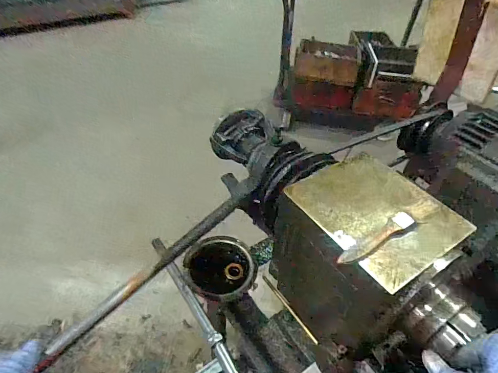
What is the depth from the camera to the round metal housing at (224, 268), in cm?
64.2
